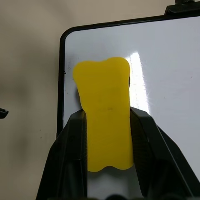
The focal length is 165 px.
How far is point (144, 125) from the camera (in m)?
0.074
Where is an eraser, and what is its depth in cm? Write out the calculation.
Position in the image: (105, 108)
Edge pixels: (100, 61), (108, 165)
Apparent span = √((108 - 100)² + (165 - 61)²) = 104 px
Physical span ≈ 6.0 cm
Depth = focal length × physical span / apparent span = 165 × 6.0 / 104 = 9.5 cm
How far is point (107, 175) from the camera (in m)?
0.104
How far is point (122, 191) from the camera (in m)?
0.100
